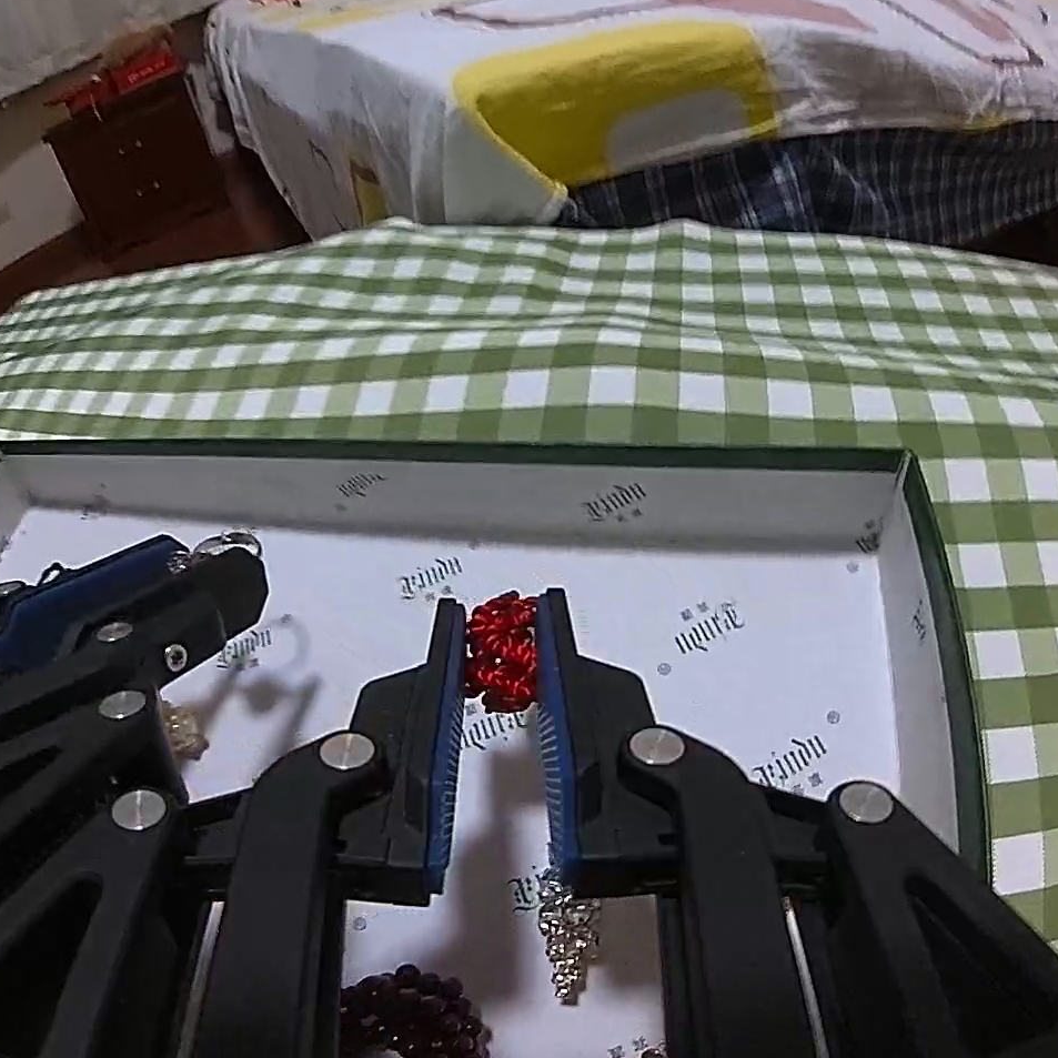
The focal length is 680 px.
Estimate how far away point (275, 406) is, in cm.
26.2
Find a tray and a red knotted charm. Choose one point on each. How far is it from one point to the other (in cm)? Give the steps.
Tray: pixel (924, 566), depth ≈ 13.2 cm
Red knotted charm: pixel (503, 660), depth ≈ 11.8 cm
Difference across the image ≈ 9.7 cm
Depth difference = 13.2 − 11.8 = 1.4 cm
Total distance = √(difference across the image² + depth difference²) = √(9.7² + 1.4²) = 9.8 cm
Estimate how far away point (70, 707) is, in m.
0.081
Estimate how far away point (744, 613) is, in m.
0.164
